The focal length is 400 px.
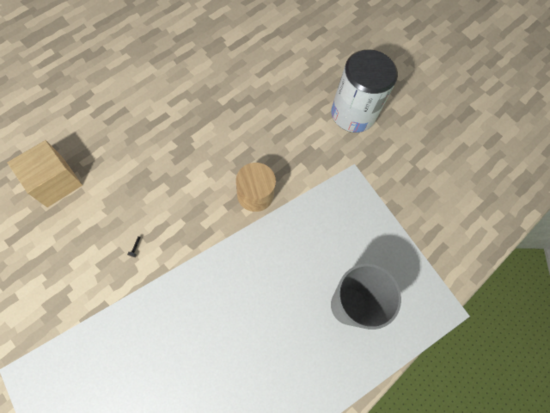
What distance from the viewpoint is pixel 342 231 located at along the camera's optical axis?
58.4 centimetres

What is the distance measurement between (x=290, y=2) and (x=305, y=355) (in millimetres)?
601

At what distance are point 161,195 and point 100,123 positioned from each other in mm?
159

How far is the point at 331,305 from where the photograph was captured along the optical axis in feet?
1.77

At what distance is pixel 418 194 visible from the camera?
24.07 inches

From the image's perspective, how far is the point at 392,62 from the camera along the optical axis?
558 millimetres

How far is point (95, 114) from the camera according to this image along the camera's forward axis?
62.8cm

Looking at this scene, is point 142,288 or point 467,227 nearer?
point 142,288

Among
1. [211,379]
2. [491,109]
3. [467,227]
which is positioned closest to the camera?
[211,379]

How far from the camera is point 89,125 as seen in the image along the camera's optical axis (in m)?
0.62

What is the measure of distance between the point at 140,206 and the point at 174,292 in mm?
136

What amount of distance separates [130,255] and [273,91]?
1.116ft

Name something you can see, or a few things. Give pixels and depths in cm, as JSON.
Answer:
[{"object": "cylinder", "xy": [255, 187], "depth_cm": 54.5}, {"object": "cup", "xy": [366, 298], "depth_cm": 54.2}, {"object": "cube", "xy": [45, 174], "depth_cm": 53.0}, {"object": "can", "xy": [363, 89], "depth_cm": 54.2}]

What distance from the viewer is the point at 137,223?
572 mm

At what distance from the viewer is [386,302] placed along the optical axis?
1.596 ft

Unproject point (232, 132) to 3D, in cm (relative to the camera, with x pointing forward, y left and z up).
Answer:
(63.1, 6.7, 11.5)

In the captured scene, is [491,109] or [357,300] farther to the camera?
[491,109]

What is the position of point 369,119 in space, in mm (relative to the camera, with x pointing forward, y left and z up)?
(607, -143, 131)
